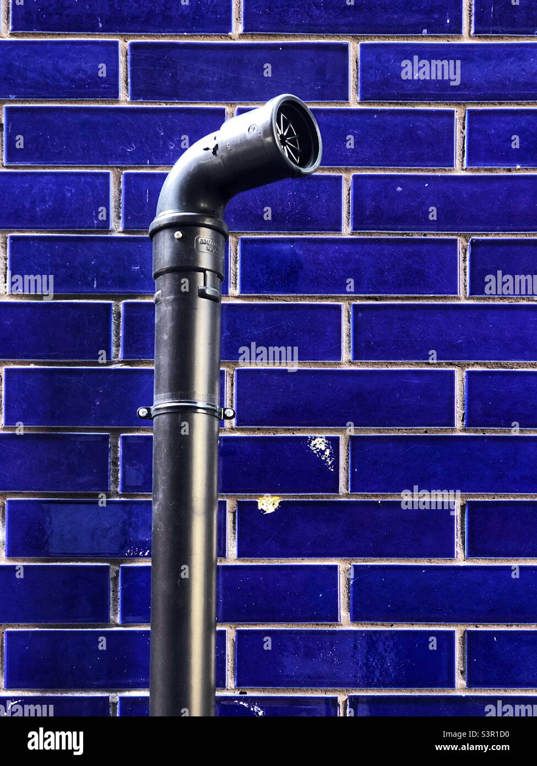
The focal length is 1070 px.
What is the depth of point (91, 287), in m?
1.091
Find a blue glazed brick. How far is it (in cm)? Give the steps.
Position in the image: (105, 133)
Endpoints: (4, 138), (224, 119)
Span in pixels = sqrt((224 - 4)**2 + (138 - 119)**2) = 221 px
Actual span ~ 22.7 cm
Distance = focal length * actual span / span in pixels = 1070 * 22.7 / 221 = 109.9 cm
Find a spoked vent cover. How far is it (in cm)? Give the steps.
Position in the image: (296, 135)
Endpoints: (285, 103), (307, 167)
Span in pixels = sqrt((307 - 285)**2 + (167 - 103)**2) = 68 px
Actual span ~ 6.0 cm
Distance = focal length * actual span / span in pixels = 1070 * 6.0 / 68 = 94.4 cm
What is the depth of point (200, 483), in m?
0.950
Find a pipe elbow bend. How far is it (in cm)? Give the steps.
Position in the image: (241, 159)
Endpoints: (149, 228), (313, 118)
Span in pixels = sqrt((313 - 149)**2 + (228 - 118)**2) = 197 px
Actual span ~ 17.5 cm
Distance = focal length * actual span / span in pixels = 1070 * 17.5 / 197 = 95.1 cm
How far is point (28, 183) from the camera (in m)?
1.097
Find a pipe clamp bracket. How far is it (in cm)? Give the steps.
Position in the image: (185, 408)
Endpoints: (138, 409), (234, 410)
Span in pixels = sqrt((234 - 138)**2 + (410 - 409)**2) = 96 px
Actual span ~ 8.6 cm
Distance = focal length * actual span / span in pixels = 1070 * 8.6 / 96 = 95.9 cm
